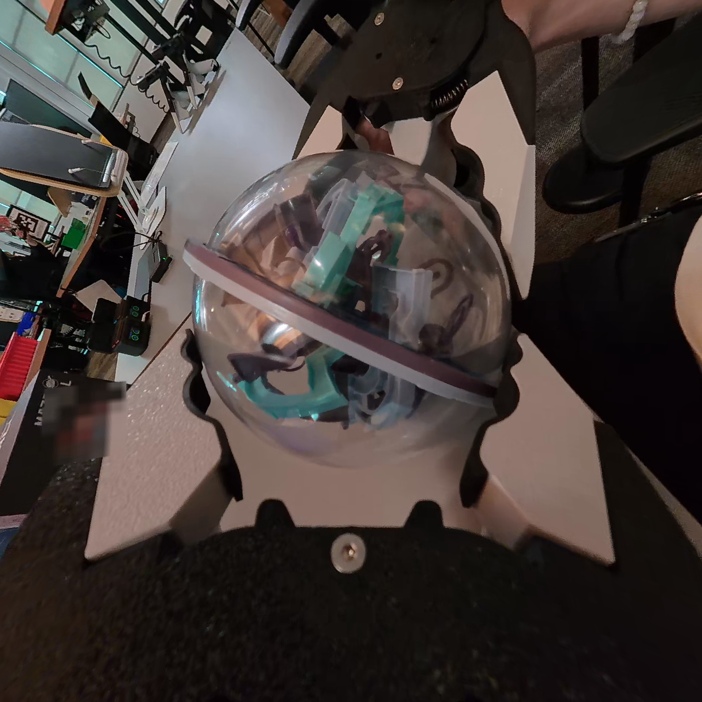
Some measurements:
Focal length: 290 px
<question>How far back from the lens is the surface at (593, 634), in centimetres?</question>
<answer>4.2</answer>
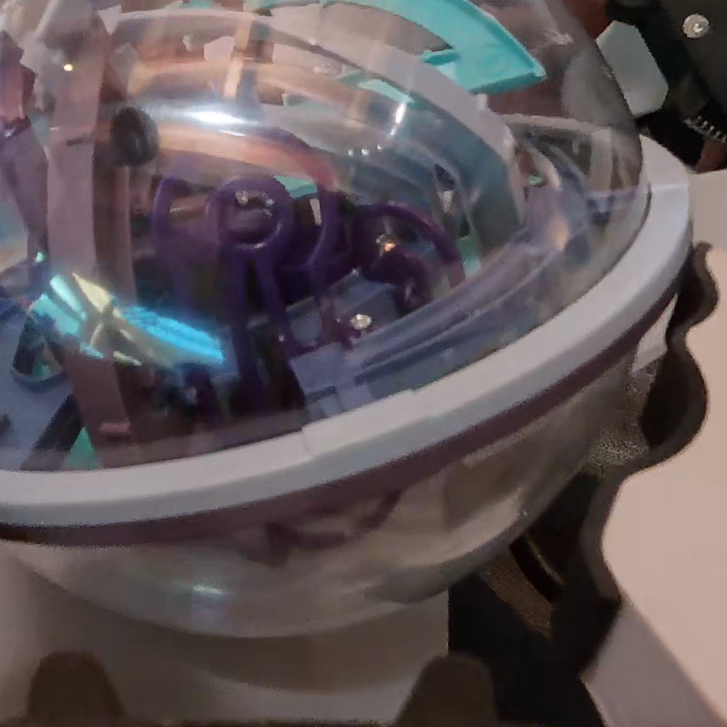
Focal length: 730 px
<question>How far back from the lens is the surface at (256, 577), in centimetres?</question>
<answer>10.8</answer>
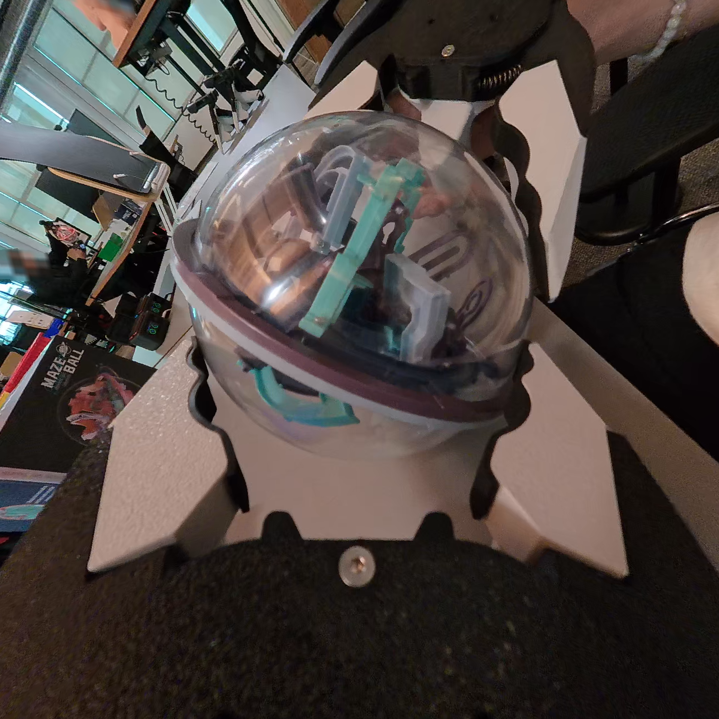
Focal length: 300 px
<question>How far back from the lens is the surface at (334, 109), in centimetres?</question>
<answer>16.1</answer>
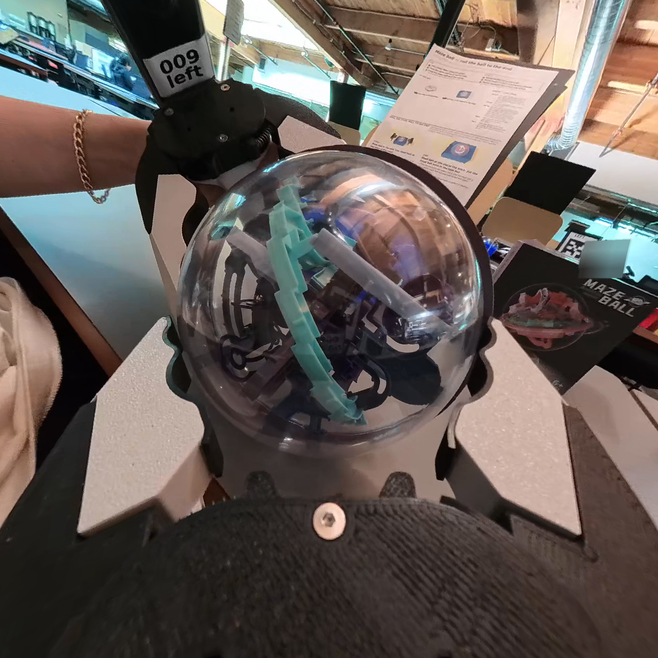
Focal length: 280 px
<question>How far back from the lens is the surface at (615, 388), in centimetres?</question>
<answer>53.4</answer>
